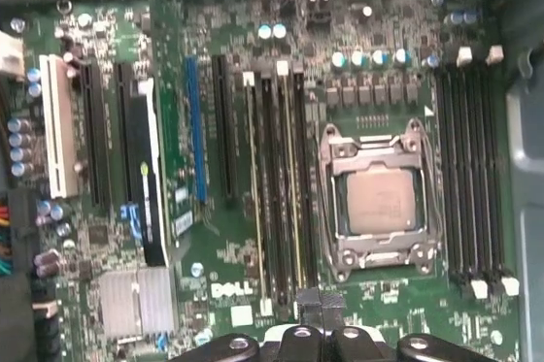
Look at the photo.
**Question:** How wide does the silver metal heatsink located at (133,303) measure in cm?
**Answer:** 4.3 cm

